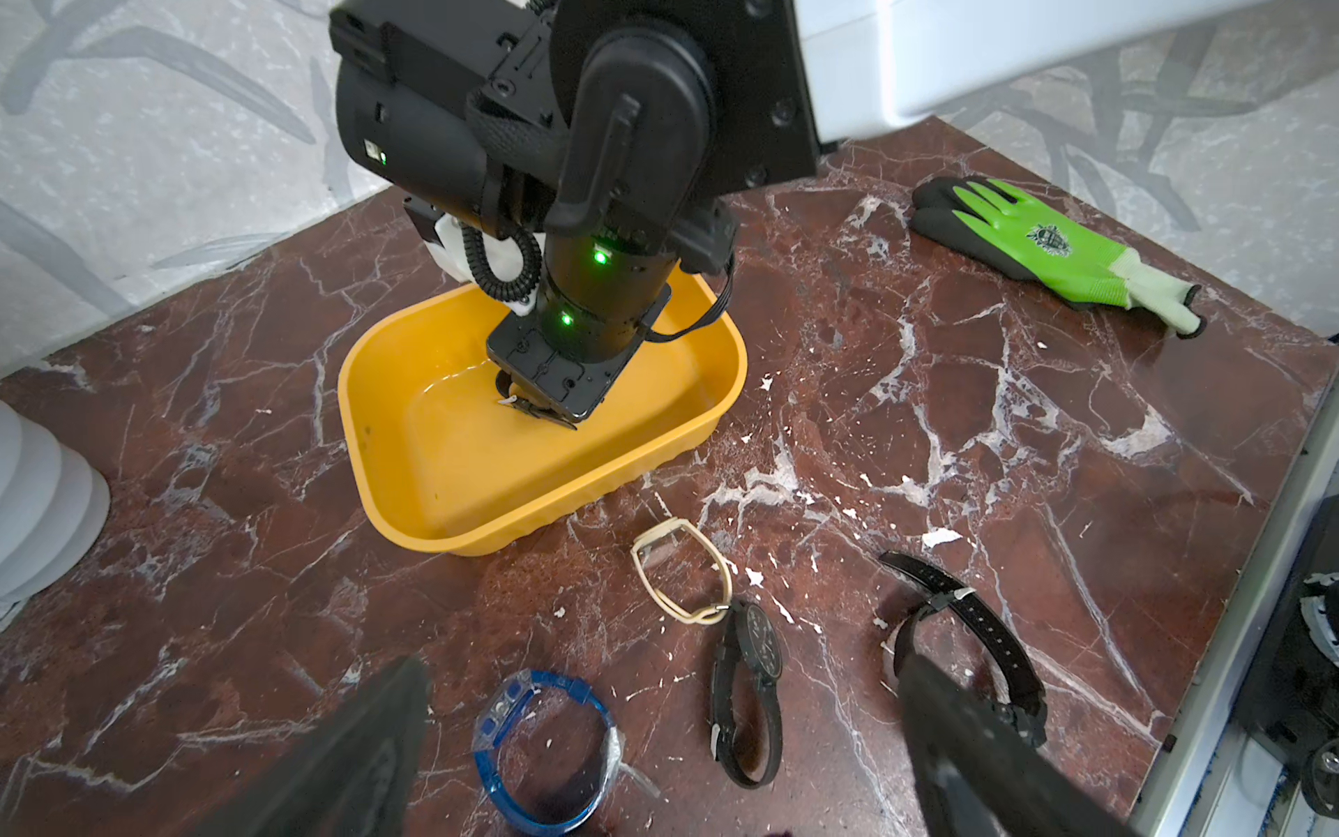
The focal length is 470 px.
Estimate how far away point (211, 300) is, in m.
0.40
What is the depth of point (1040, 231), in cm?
43.4
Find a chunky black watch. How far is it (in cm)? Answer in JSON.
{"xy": [750, 637], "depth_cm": 26.0}
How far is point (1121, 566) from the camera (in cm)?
31.9
